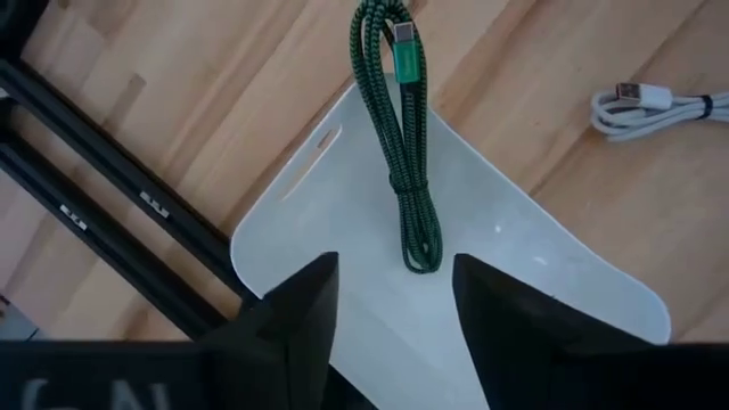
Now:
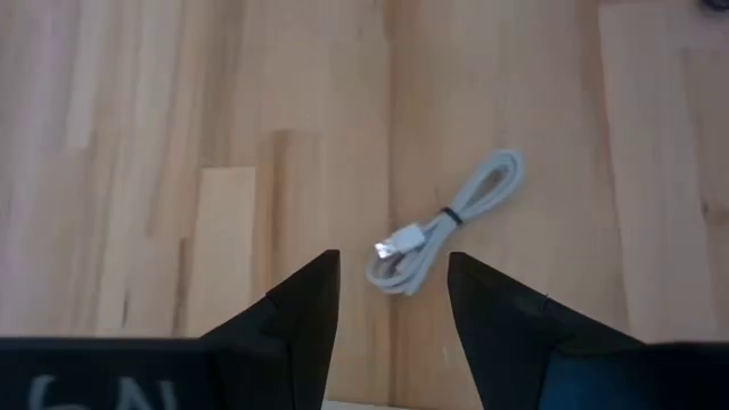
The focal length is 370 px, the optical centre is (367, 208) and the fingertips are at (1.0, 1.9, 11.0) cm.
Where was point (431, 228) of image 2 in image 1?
[682, 103]
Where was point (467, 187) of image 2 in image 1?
out of view
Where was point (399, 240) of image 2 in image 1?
[645, 94]
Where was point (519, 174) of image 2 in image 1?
out of view
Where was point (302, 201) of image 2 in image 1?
out of view
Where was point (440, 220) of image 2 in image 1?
[694, 101]
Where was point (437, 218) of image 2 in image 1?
[693, 98]
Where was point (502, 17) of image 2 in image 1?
out of view
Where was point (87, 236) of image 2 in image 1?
out of view
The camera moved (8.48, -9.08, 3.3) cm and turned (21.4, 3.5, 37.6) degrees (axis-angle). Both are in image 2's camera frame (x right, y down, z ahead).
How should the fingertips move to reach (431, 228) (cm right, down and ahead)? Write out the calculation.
In image 1: (682, 103)
Lens distortion: small
Without the rotation = (682, 103) rotated by (-21.4, -3.5, -37.6) degrees = (546, 98)
Disparity in y = 98 - 228 = -130 px
Pixels from centre = 98 - 208 = -110 px
Depth = (focal length * move down - pixels from centre * move ahead) / disparity = (370 * (-9.08) - (-110) * 3.3) / (-130) = (-3359.6 - (-363)) / (-130) = -2996.6 / (-130) = 23.1 cm
Right of the camera = (x - centre x) * depth / focal length = (431 - 367) * 23.1 / 370 = 4.0 cm
Down from the camera = (y - centre y) * depth / focal length = (228 - 208) * 23.1 / 370 = 1.2 cm
From the fingertips = (right, down, depth) - fingertips = (4.0, 1.2, 23.1) - (1.0, 1.9, 11.0) = (3.0, -0.7, 12.1) cm
Is that point where the fingertips would close? no
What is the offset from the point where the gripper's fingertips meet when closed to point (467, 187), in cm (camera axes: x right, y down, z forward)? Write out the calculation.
In image 1: out of view, so can't triangulate
Estimated depth: about 23.0 cm
Right of the camera = (x - centre x) * depth / focal length = (467 - 367) * 23.0 / 370 = 6.2 cm
Down from the camera = (y - centre y) * depth / focal length = (187 - 208) * 23.0 / 370 = -1.3 cm
From the fingertips = (right, down, depth) - fingertips = (6.2, -1.3, 23.0) - (1.0, 1.9, 11.0) = (5.2, -3.2, 12.0) cm
Is that point where the fingertips would close? no
